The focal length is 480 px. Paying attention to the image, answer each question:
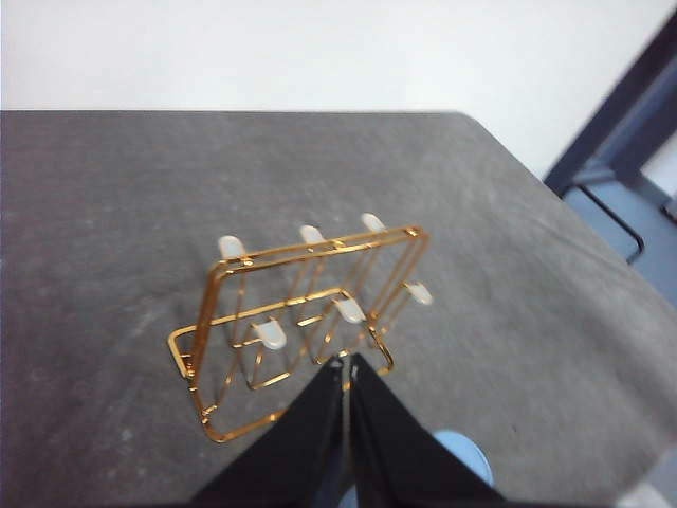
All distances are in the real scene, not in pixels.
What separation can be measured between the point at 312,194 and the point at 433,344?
304 millimetres

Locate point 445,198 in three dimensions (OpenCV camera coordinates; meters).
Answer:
(0.186, -0.105, 0.897)

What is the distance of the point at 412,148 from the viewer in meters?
0.98

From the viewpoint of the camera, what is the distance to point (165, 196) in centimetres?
65.2

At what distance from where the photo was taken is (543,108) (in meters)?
1.38

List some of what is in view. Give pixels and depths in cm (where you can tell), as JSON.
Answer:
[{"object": "top cup", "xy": [465, 456]}, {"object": "cupholder", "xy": [308, 319], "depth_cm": 59.5}]

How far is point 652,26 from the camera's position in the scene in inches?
52.26

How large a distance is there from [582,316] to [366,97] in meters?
0.59

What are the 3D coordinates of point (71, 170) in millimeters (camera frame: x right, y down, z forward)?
(-355, -108, 624)

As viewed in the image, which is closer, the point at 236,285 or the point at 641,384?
the point at 236,285

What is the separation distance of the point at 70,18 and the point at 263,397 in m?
0.53

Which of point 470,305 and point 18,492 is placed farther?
point 470,305

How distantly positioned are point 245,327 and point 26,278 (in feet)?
0.75

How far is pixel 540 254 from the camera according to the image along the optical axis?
0.88 metres

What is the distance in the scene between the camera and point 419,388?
580mm

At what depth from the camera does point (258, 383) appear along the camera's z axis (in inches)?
20.17

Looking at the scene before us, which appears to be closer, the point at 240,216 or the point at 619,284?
the point at 240,216

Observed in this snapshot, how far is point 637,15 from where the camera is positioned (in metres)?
1.25
